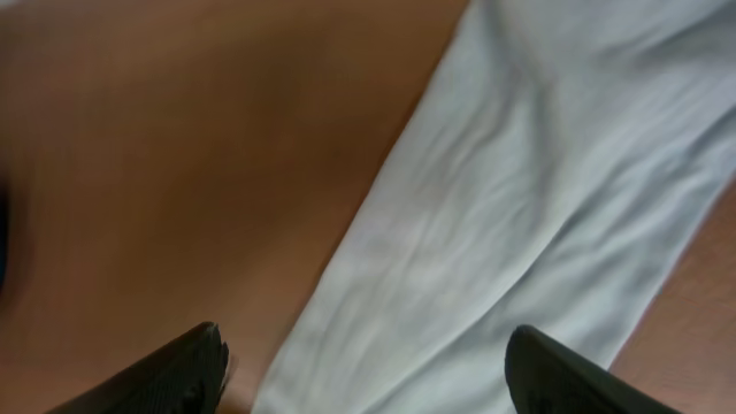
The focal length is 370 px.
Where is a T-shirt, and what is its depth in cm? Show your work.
Pixel: (505, 197)
Edges: (392, 151), (656, 296)
Size in the image = √((656 - 392)² + (296 - 151)²) = 301 px
Actual size ≈ 16.2 cm
Distance from the camera = focal length · actual size / size in the image = 370 · 16.2 / 301 = 19.9 cm
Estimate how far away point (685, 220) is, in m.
0.18
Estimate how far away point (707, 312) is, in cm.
17.4
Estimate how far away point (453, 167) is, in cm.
22.8
